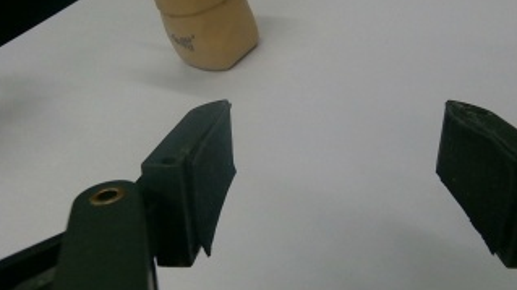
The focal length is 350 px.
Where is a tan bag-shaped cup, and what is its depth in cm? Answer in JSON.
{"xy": [209, 23], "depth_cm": 28.5}
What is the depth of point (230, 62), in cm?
31.2
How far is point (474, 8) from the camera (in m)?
0.296
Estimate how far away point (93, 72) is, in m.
0.379
